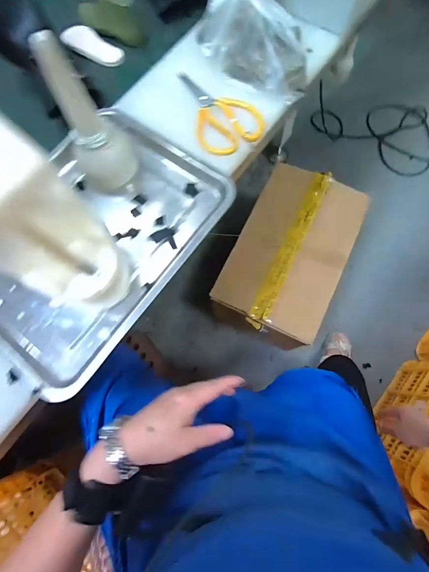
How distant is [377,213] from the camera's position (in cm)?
144.1

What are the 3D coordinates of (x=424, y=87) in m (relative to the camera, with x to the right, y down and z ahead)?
(0.972, -0.917, 1.386)

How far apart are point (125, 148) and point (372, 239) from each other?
1.362m

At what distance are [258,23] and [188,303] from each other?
0.874m

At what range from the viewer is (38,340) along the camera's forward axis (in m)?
0.415

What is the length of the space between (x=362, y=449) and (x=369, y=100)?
5.168ft

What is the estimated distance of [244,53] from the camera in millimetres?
499

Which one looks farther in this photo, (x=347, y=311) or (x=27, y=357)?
(x=347, y=311)

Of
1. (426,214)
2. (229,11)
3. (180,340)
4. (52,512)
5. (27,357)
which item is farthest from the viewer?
(426,214)

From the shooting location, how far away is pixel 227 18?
1.547 ft

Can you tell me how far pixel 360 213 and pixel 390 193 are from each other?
70.3cm

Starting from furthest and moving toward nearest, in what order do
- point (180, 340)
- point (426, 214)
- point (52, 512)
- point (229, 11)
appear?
1. point (426, 214)
2. point (180, 340)
3. point (229, 11)
4. point (52, 512)

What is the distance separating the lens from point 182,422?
1.012 ft

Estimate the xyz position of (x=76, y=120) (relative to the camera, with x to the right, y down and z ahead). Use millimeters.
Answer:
(-184, -221, 400)

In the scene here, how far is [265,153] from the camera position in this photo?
1.371m

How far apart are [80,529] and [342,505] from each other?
0.848 feet

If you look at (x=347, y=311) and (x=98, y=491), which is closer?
(x=98, y=491)

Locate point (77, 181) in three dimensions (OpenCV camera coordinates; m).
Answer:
(-0.217, -0.166, 0.475)

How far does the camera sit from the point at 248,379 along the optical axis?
1160mm

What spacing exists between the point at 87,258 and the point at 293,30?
0.468 meters

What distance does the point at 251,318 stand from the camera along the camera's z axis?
85.0 cm

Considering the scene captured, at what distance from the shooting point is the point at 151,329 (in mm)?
1131

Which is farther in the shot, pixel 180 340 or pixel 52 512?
pixel 180 340
